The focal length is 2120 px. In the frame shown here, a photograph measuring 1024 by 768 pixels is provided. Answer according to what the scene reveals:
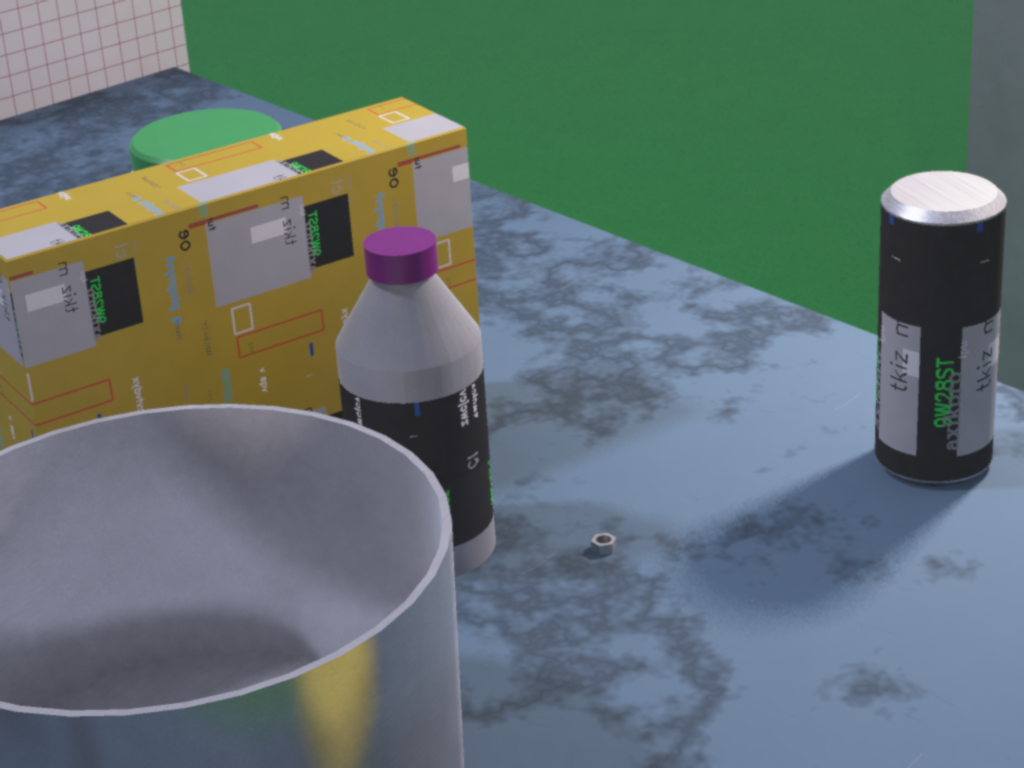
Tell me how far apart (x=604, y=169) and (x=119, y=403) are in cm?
228.3

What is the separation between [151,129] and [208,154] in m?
0.105

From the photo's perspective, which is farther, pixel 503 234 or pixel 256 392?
pixel 503 234

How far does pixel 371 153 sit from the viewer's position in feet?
3.056

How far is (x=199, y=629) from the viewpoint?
0.855 metres

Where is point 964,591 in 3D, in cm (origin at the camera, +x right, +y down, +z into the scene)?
(18.7, 8.6, 87.8)

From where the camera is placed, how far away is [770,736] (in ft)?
2.619

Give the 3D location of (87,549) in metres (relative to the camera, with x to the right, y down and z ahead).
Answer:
(-0.165, 0.064, 0.825)

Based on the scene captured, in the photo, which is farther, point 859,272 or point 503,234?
point 859,272

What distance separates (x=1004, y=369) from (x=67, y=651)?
1.646 metres

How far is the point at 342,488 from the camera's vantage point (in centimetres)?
80.9

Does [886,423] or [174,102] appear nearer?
[886,423]

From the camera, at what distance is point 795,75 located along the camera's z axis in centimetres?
346.0

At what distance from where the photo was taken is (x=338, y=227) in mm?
935

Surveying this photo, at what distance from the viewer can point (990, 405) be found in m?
0.942

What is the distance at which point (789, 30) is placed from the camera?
3.666m

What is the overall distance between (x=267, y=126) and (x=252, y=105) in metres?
0.437
